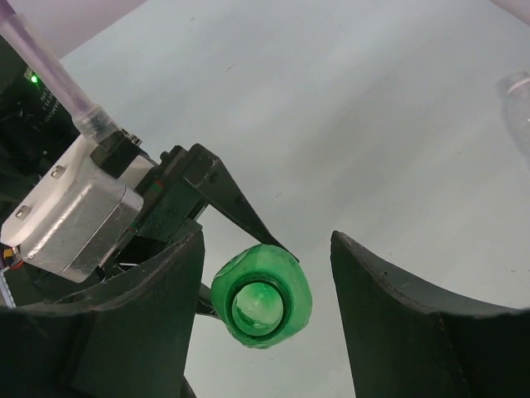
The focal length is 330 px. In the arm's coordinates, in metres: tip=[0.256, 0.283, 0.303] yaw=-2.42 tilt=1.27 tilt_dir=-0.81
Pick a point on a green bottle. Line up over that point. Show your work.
Green bottle: pixel (262, 300)
Where the gripper would land: (274, 253)
Gap right in the picture ≈ -0.003 m
Gap up in the picture ≈ -0.027 m
Picture right, in the arm's axes = (cos(yaw), sin(yaw)) = (cos(-2.42), sin(-2.42)) = (-0.751, -0.661)
Picture up, in the arm's axes = (-sin(yaw), cos(yaw)) = (0.661, -0.751)
Move = gap right * picture right + gap up * picture up = -0.003 * (-0.751, -0.661) + (-0.027) * (0.661, -0.751) = (-0.016, 0.022) m
Goal = tip + move = (0.256, 0.283) + (-0.016, 0.022) = (0.240, 0.305) m
Distance to move = sqrt((-0.016)^2 + 0.022^2) = 0.027 m
Lined up before moving (within 0.02 m)? 0.027 >= 0.02, so no
